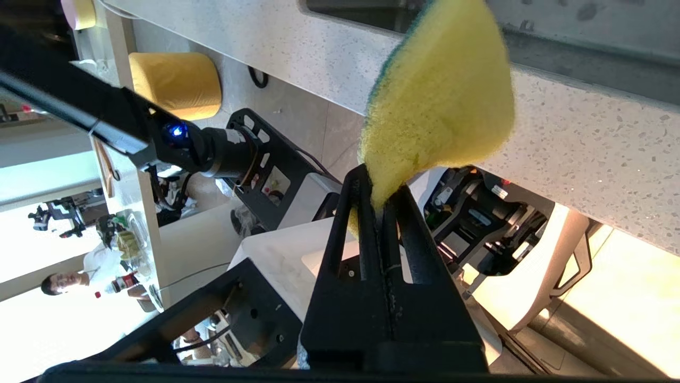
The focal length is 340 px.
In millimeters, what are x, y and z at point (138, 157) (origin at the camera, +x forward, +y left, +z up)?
(498, 295, 54)

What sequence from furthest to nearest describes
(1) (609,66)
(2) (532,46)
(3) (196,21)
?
(3) (196,21) > (2) (532,46) > (1) (609,66)

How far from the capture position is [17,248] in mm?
3817

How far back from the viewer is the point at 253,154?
61.7 centimetres

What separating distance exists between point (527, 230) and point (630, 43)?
762mm

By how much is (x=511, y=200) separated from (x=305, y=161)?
26.78 inches

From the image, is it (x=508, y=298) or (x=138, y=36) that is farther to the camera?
(x=138, y=36)

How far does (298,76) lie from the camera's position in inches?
19.42

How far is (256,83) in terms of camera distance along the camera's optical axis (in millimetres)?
2029

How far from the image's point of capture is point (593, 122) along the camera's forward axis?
27.1cm

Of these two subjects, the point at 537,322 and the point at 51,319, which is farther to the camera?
the point at 51,319

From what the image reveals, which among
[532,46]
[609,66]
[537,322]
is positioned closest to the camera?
[609,66]

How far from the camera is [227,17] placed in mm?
569

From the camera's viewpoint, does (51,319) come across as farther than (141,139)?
Yes

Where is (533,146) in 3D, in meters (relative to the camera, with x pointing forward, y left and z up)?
(0.309, -0.175, 0.043)

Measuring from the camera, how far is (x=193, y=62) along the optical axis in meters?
2.208

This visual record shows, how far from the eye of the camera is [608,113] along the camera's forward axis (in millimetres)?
262

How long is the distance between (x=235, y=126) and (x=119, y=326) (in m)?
4.299

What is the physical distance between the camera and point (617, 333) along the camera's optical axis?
1.089 meters

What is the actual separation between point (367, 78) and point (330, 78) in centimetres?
6.4

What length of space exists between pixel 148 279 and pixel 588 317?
1804mm

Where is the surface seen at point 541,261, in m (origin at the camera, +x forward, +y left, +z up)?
(0.945, -0.562, -0.187)

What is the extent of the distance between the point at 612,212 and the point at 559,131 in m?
0.080
